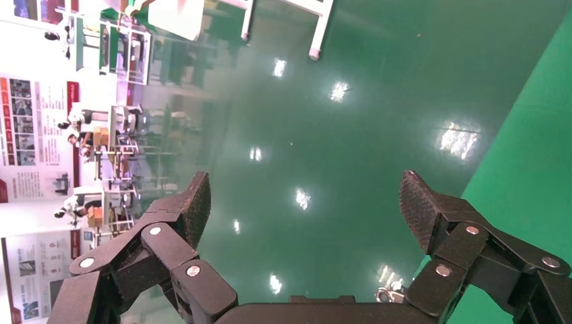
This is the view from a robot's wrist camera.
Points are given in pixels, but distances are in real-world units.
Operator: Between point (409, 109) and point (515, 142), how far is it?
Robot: 12.8 cm
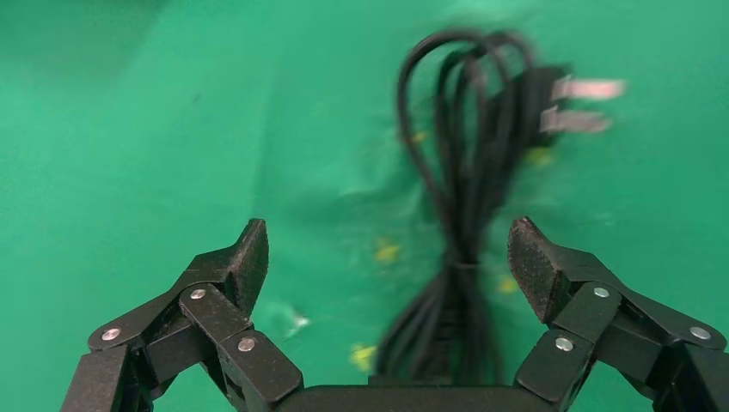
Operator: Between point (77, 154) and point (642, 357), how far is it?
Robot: 33.3 cm
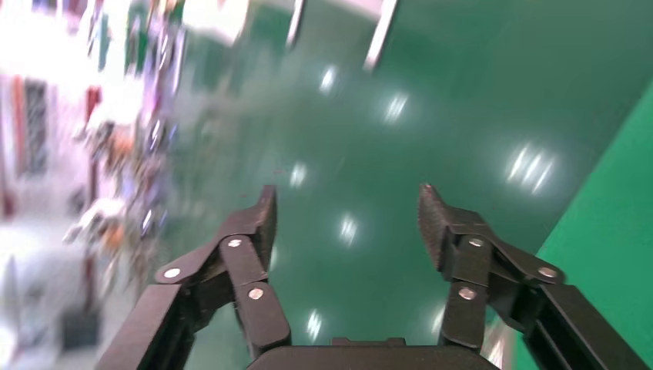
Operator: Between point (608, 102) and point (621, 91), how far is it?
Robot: 1.1 cm
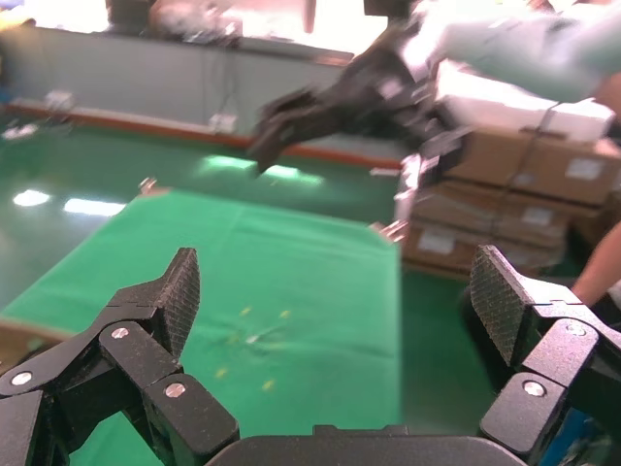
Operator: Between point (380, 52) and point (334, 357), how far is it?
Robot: 39.7 cm
